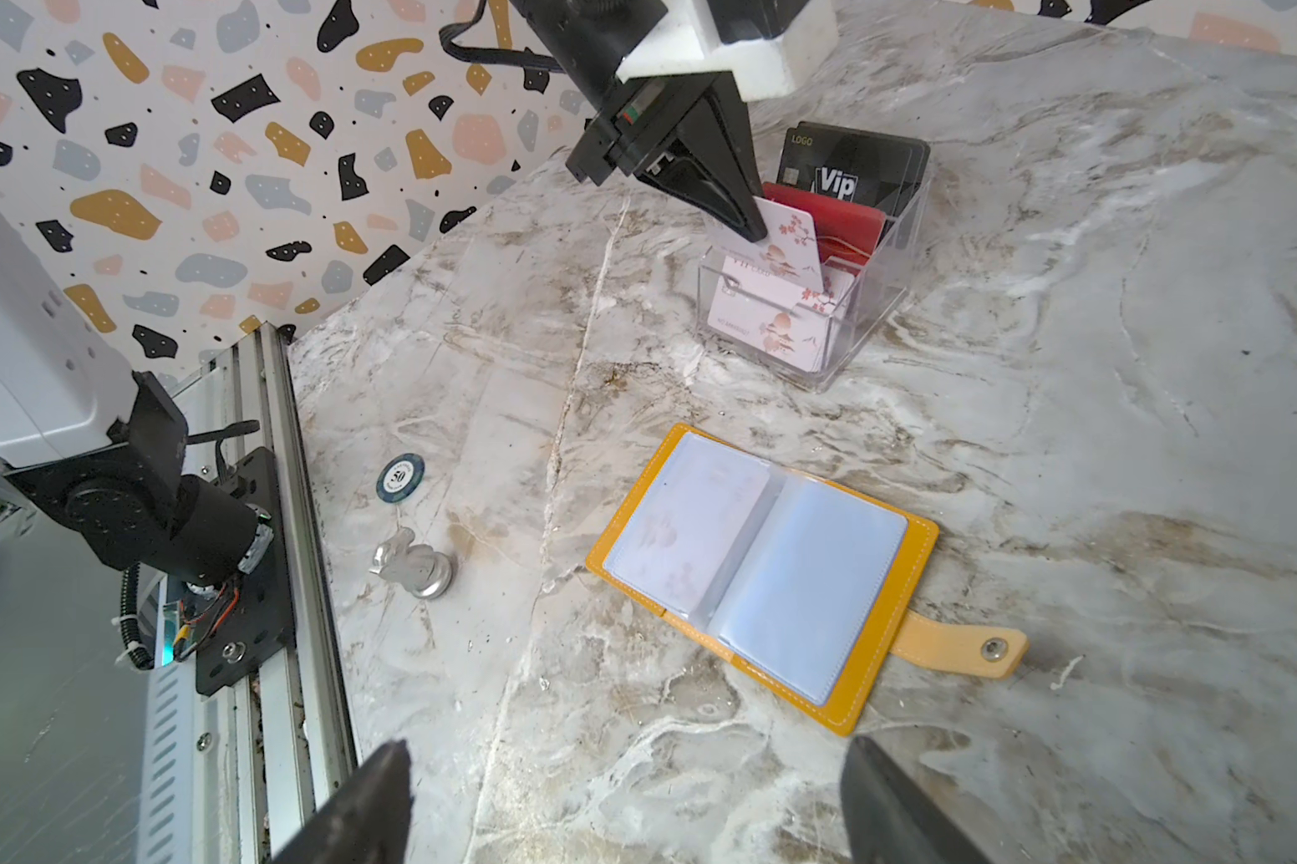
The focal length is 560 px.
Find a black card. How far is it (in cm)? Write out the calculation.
Pixel: (863, 166)
Edges: (782, 151), (921, 182)
Apparent size = sqrt((921 - 782)^2 + (182 - 151)^2) = 142 px
True size ≈ 9.1 cm
Depth = focal length * true size / apparent size = 560 * 9.1 / 142 = 35.9 cm
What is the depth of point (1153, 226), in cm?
32.5
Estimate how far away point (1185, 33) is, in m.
0.41
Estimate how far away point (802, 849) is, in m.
0.23
